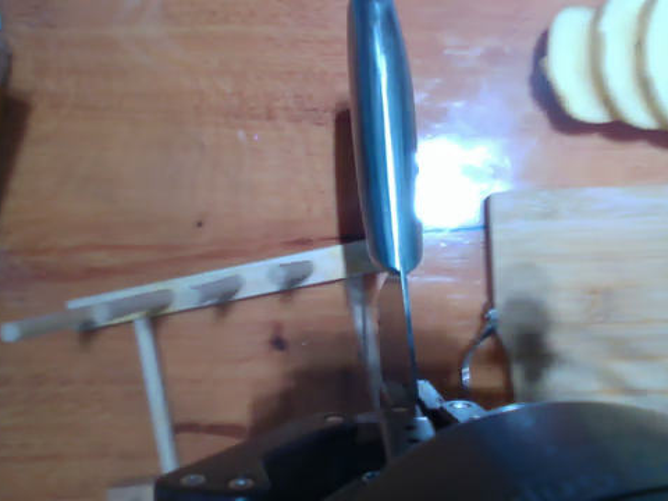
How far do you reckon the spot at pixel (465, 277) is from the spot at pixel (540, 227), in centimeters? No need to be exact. Somewhere around 5 cm.
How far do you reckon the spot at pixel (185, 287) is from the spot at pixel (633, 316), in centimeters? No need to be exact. Somewhere around 26 cm.
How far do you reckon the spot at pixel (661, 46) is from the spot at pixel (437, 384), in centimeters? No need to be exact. Somewhere around 22 cm.
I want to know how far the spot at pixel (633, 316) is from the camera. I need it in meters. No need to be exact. 0.36 m or so.
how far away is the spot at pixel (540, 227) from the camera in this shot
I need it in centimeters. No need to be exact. Somewhere near 36 cm.
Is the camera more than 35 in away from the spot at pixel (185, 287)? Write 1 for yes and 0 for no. 0
